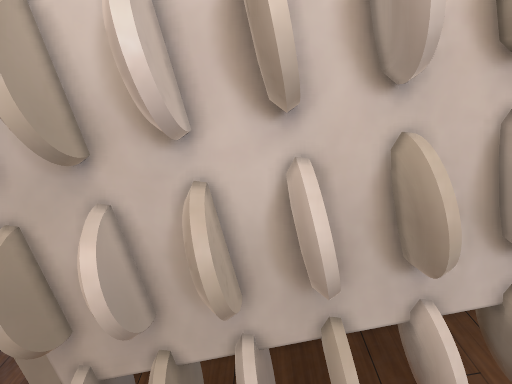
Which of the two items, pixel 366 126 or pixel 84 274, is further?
pixel 366 126

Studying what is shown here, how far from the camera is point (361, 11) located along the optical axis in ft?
1.94

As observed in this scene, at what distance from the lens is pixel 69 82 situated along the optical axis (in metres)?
0.63

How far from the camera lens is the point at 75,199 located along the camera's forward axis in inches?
27.85

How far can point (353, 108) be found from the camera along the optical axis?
644 millimetres

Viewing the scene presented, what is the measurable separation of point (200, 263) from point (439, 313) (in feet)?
1.75

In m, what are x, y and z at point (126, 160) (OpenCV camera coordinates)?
(-0.254, -0.062, 0.680)

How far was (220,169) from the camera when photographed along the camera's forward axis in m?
0.69

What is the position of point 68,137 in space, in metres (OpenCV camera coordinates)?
(-0.335, -0.097, 0.618)

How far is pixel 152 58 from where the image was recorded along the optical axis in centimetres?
51.6

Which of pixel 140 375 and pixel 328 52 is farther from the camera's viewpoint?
pixel 140 375

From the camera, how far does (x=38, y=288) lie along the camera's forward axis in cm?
74.3

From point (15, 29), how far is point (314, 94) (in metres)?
0.50

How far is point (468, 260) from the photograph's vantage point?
74.8 centimetres

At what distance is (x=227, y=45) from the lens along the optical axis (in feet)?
2.00

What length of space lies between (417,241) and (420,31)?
1.159 ft

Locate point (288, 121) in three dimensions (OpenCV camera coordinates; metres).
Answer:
(0.061, -0.133, 0.653)

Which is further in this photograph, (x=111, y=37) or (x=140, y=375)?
(x=140, y=375)

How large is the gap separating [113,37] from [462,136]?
2.057 ft

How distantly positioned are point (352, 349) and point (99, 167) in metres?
1.48

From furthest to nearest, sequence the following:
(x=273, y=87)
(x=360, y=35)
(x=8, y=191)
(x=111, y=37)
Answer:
(x=8, y=191)
(x=360, y=35)
(x=273, y=87)
(x=111, y=37)

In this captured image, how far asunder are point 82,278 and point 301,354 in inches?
54.28

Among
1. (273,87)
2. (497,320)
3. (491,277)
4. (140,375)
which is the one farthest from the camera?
(140,375)
